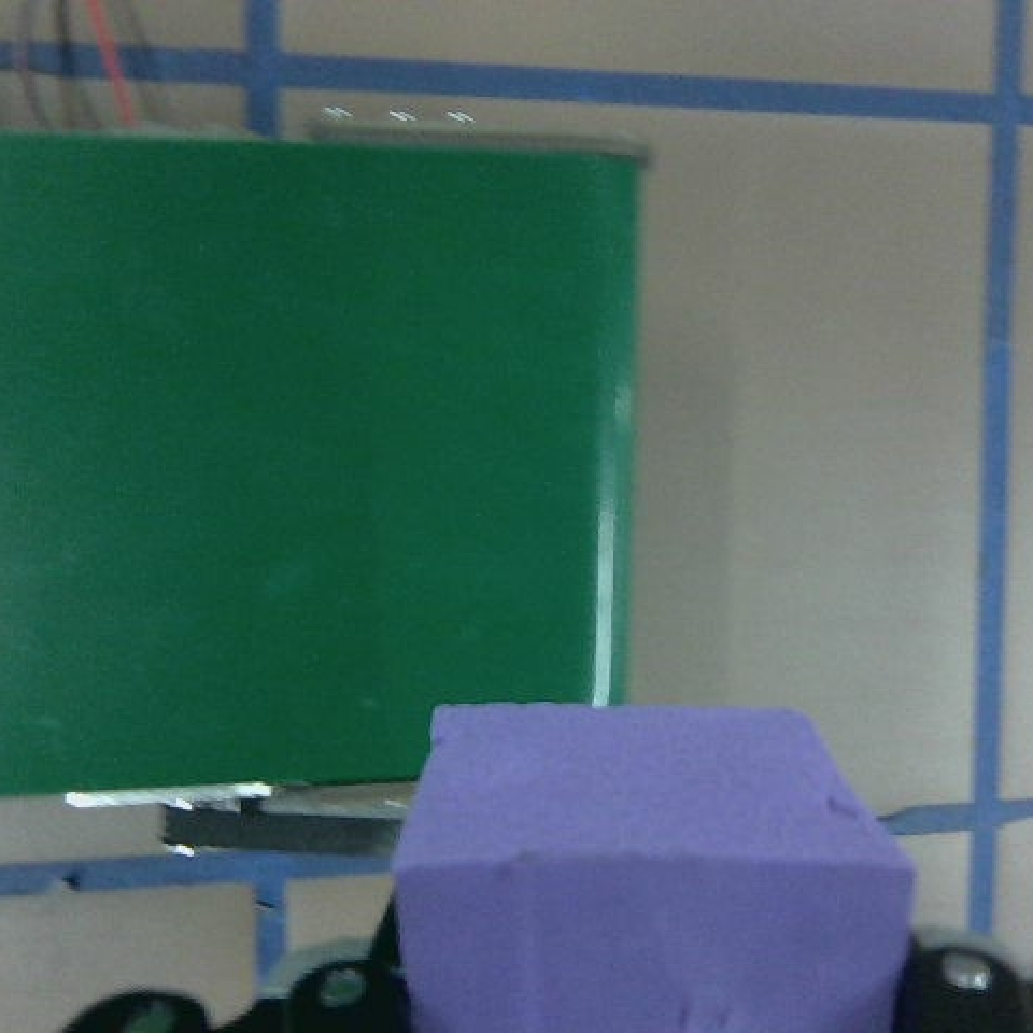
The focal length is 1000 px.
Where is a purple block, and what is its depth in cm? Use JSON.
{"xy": [627, 870], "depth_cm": 10.7}
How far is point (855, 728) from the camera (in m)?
0.335
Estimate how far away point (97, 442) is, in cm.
22.5
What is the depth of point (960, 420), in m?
0.333
